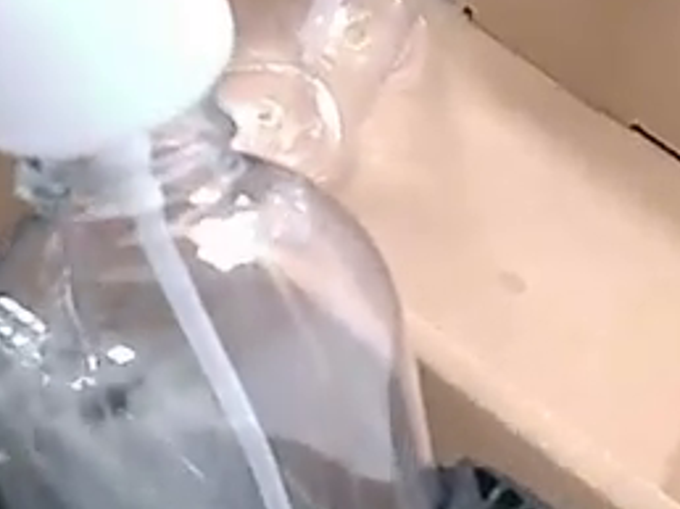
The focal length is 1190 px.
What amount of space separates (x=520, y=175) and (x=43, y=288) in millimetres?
183

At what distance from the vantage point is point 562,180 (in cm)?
28.3

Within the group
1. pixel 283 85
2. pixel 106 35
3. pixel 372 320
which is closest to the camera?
pixel 106 35

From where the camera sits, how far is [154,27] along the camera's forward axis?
0.333 feet

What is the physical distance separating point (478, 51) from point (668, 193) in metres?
0.06

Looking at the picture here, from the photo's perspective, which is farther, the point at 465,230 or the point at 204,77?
the point at 465,230

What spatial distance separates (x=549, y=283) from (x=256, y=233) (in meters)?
0.16

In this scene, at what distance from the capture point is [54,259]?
0.11 metres

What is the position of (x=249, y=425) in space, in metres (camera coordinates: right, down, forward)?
(-0.009, 0.016, 0.111)

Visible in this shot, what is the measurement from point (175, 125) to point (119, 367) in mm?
23

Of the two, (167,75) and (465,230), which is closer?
(167,75)

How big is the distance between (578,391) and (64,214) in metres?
0.16

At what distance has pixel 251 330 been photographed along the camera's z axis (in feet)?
0.36

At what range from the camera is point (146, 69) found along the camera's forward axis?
102 millimetres

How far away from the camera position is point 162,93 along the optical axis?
104 mm

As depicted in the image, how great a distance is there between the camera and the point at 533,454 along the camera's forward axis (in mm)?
182

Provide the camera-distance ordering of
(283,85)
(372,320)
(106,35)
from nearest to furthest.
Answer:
(106,35)
(372,320)
(283,85)

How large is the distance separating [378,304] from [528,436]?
0.219 feet

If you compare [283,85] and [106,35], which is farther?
[283,85]

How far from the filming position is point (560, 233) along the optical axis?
273 mm

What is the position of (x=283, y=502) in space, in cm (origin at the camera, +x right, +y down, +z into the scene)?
(-0.5, 2.3, 11.2)

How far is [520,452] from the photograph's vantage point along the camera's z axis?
0.18 m

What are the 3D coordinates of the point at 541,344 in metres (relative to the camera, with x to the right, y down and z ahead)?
(0.042, 0.019, 0.253)
